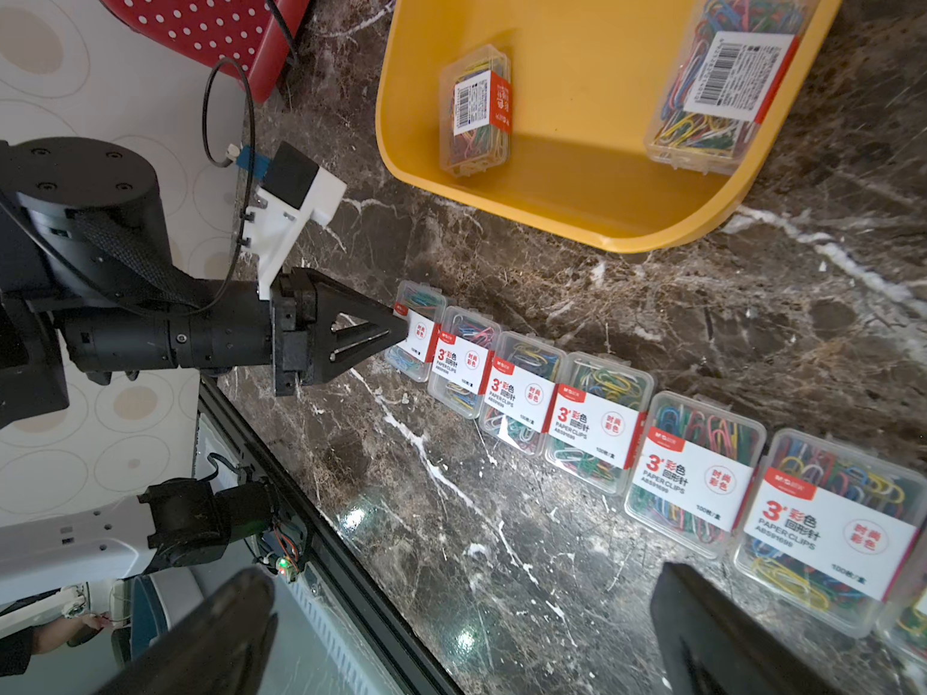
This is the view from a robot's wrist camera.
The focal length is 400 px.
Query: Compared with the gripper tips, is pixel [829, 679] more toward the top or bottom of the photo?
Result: bottom
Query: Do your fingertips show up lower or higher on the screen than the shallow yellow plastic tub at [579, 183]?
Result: lower
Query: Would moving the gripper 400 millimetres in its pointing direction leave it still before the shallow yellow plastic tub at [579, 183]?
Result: nope
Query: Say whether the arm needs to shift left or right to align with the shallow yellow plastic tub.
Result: right
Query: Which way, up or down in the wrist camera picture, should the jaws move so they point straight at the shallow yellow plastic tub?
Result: up
